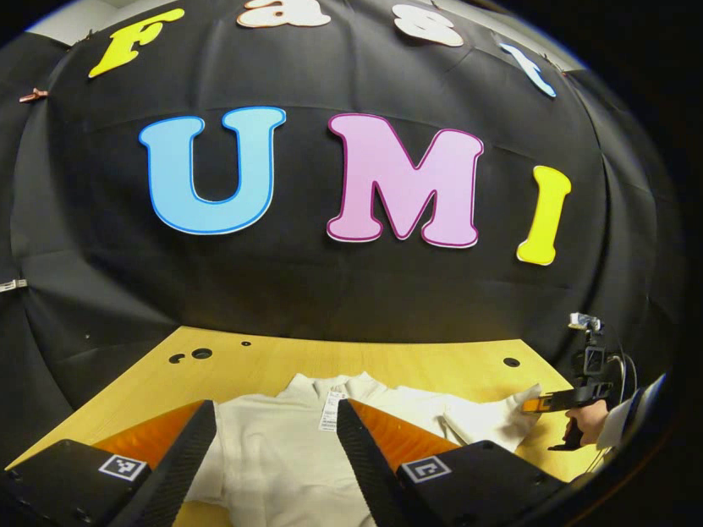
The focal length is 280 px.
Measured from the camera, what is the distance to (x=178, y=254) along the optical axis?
54.1cm

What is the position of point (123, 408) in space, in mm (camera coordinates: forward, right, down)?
(295, -404, 312)

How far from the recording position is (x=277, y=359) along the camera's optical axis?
578 mm

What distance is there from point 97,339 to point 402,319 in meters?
0.858

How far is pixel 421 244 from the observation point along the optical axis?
0.585 meters

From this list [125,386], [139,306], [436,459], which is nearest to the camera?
[436,459]

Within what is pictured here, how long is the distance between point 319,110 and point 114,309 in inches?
31.11

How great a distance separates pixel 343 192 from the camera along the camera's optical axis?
0.529 m

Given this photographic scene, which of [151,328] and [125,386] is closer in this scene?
[125,386]

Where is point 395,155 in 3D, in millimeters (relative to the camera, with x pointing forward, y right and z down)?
(513, 102, -249)

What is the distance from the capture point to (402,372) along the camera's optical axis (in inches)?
22.41

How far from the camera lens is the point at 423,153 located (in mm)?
520

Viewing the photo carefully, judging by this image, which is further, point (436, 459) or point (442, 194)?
point (442, 194)

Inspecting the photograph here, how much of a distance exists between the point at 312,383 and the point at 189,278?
1.336 feet

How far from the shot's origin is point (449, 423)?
0.359 m

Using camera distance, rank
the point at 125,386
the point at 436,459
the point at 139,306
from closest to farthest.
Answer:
the point at 436,459 → the point at 125,386 → the point at 139,306

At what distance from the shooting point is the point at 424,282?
0.617 m

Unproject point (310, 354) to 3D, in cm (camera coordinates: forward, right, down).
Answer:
(62.1, -9.4, 25.1)

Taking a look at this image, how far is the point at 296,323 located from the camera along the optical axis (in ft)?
2.120

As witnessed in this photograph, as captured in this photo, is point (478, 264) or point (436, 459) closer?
point (436, 459)

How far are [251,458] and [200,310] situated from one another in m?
0.475

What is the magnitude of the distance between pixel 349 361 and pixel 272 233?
380 millimetres

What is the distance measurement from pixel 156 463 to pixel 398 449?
9.7cm
